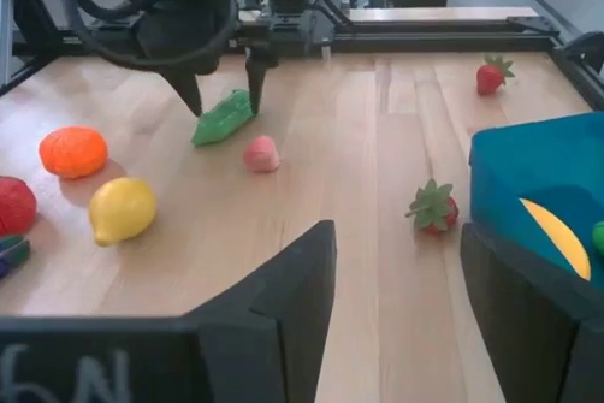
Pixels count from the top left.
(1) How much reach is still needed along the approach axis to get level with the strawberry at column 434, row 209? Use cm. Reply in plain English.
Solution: Roughly 17.2 centimetres ahead of the tips.
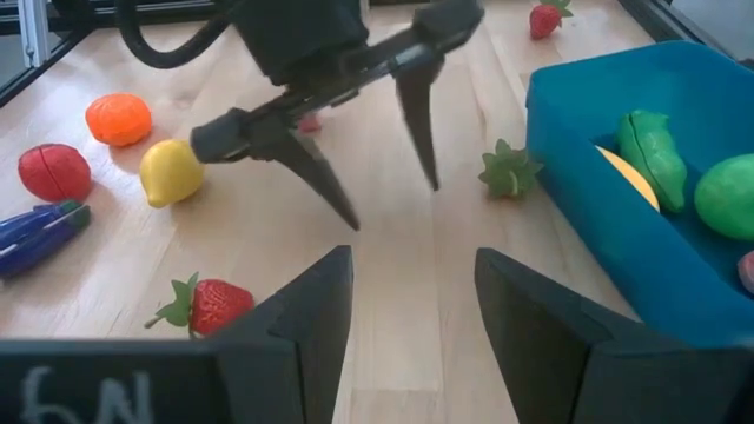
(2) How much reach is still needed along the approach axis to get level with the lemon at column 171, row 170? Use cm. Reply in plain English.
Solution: Roughly 17.6 centimetres ahead of the tips.
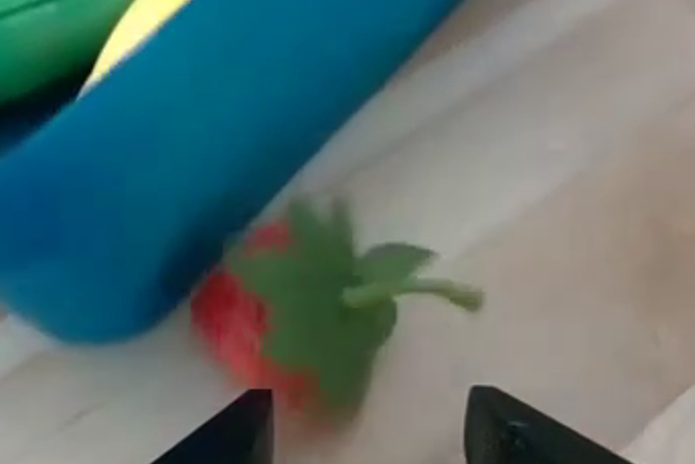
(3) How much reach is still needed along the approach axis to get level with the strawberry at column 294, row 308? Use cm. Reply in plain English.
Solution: Roughly 1.5 centimetres ahead of the tips.
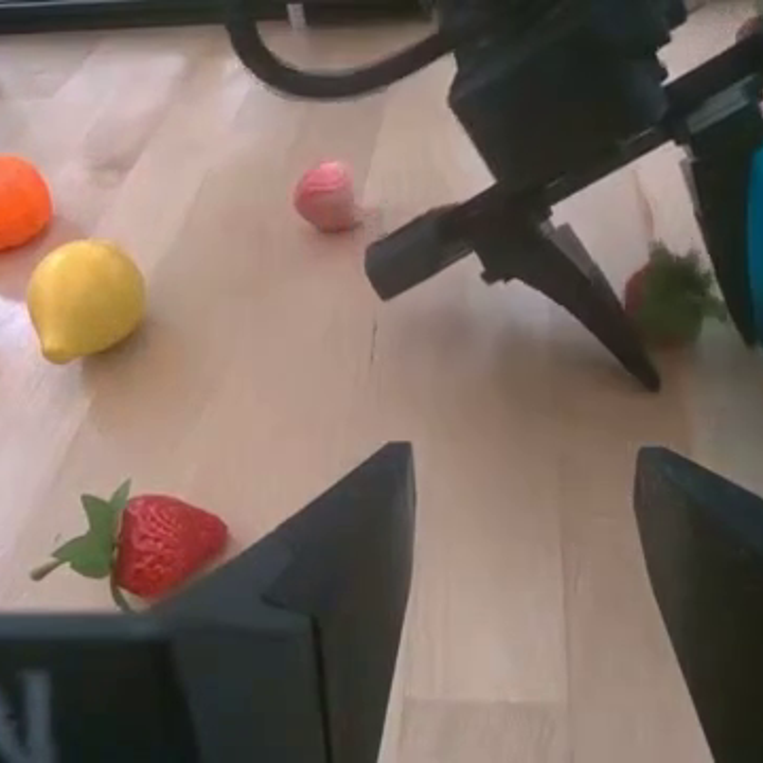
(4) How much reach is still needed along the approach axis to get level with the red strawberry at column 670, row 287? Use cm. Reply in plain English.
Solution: Roughly 17.1 centimetres ahead of the tips.
